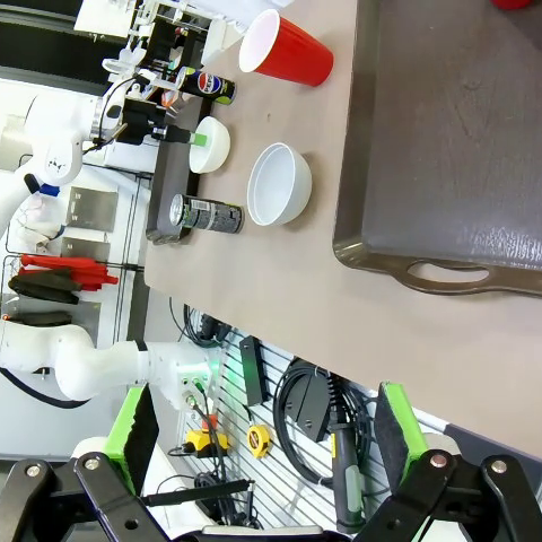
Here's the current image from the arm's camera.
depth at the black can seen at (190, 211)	63 cm
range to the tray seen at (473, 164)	32 cm
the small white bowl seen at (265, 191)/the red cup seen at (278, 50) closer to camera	the red cup
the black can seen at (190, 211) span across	5 cm
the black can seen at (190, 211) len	12 cm
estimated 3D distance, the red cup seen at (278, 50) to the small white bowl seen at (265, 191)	20 cm
